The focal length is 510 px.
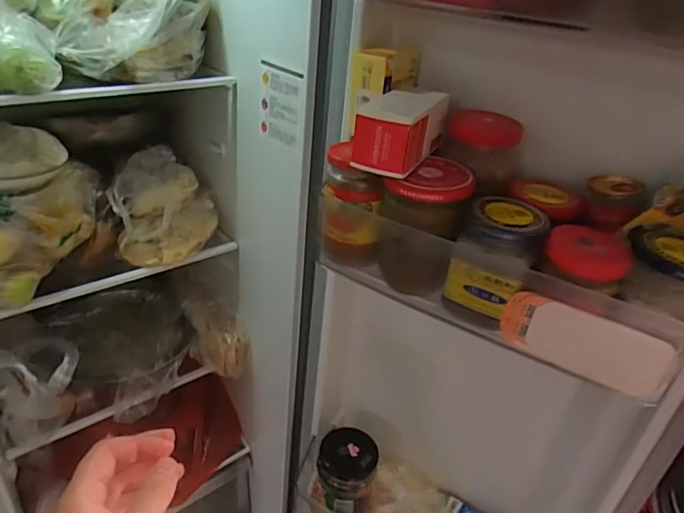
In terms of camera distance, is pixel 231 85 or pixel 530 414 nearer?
pixel 530 414

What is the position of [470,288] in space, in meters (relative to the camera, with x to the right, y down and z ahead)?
(0.115, 0.029, 0.463)

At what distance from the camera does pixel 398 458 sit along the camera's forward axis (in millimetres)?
836

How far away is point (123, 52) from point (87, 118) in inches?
7.99

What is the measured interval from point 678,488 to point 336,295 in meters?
0.842

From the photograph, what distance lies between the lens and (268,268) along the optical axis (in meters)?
0.821

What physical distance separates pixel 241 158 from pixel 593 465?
2.027ft

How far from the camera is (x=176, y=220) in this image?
806mm

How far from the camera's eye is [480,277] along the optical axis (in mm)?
452

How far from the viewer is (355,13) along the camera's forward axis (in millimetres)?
504

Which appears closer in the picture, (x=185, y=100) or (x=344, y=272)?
(x=344, y=272)

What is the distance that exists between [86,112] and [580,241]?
0.707 m

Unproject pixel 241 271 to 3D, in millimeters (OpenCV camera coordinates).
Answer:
(-176, 27, 895)

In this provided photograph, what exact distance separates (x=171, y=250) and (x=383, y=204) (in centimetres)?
42.6

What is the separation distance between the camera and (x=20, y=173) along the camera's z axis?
0.641 meters

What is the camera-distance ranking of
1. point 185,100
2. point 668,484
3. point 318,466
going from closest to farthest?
point 318,466
point 185,100
point 668,484

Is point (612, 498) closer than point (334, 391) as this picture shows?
Yes

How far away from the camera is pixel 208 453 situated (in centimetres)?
101.6

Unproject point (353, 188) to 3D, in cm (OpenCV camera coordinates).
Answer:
(1.1, -6.7, 50.1)

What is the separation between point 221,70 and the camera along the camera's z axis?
754mm

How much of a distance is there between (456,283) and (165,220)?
488 mm

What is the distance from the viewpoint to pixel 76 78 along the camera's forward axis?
691 millimetres

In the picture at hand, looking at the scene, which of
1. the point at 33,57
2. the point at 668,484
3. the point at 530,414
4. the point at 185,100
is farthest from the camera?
the point at 668,484
